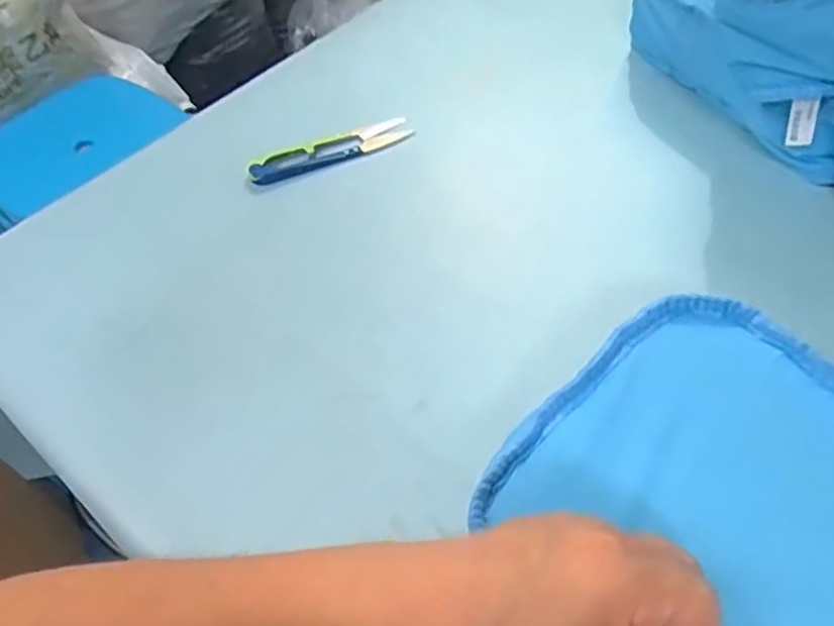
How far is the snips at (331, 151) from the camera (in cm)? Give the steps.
Edges: (248, 178), (408, 128)
Actual size: about 12.0 cm
Size in the image = sqrt((408 - 248)^2 + (178 - 128)^2) = 168 px
Focal length: about 700 px
Distance from the camera = focal length * actual size / size in the image = 700 * 12.0 / 168 = 50.0 cm
